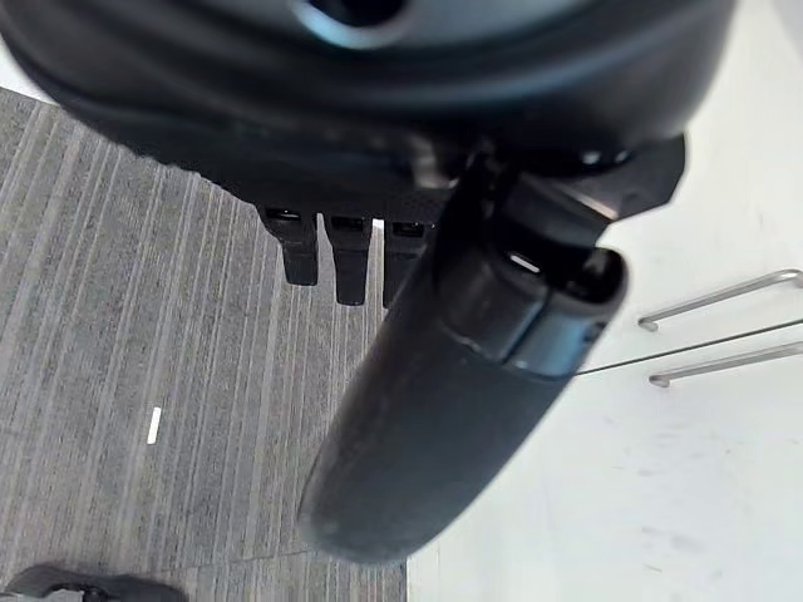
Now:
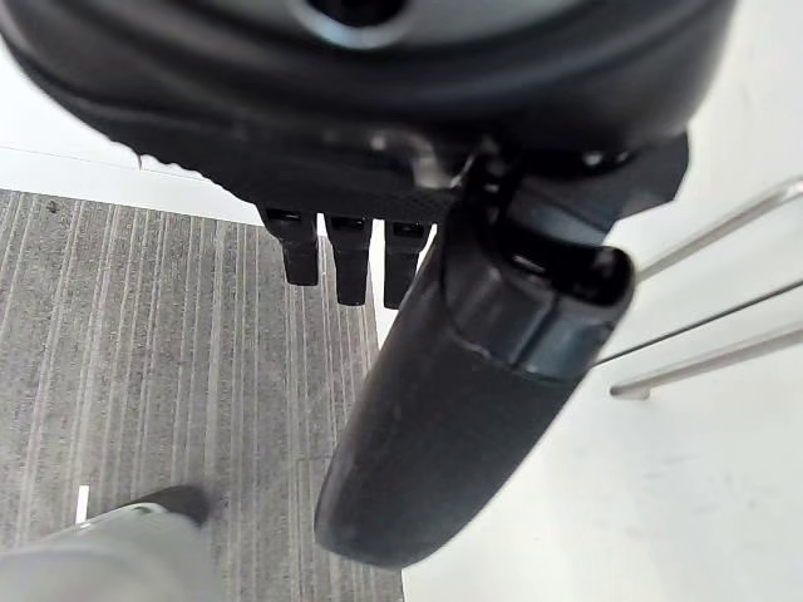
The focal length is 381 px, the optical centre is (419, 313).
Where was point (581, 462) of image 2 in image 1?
[611, 425]
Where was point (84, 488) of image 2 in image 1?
[156, 411]
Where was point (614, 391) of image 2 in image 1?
[653, 378]
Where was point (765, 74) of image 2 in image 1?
[778, 216]
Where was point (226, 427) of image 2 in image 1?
[280, 375]
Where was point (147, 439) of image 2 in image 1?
[216, 375]
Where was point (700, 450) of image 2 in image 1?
[701, 417]
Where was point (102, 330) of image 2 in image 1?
[182, 272]
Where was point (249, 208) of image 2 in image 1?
hidden
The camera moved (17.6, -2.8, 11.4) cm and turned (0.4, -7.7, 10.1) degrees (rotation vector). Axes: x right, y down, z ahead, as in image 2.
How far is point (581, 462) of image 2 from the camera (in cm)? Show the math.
In image 1: (611, 425)
Lens distortion: small
With the camera's turn undone = (611, 425) rotated by (-0.4, 7.7, -10.1) degrees = (700, 394)
Parallax in x = 700 − 581 = 119 px
Pixels from centre = 700 − 419 = 281 px
Depth = (focal length × move right − pixels from centre × move ahead) ÷ parallax = (381 × 17.6 − 281 × 11.4) ÷ 119 = (6705.6 − 3203.4) ÷ 119 = 3502.2 ÷ 119 = 29.4 cm
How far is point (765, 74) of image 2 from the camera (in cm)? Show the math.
In image 1: (778, 216)
Lens distortion: small
With the camera's turn undone = (778, 216) rotated by (-0.4, 7.7, -10.1) degrees = (860, 129)
Parallax in x = 860 − 765 = 95 px
Pixels from centre = 860 − 419 = 441 px
Depth = (focal length × move right − pixels from centre × move ahead) ÷ parallax = (381 × 17.6 − 441 × 11.4) ÷ 95 = (6705.6 − 5027.4) ÷ 95 = 1678.2 ÷ 95 = 17.7 cm
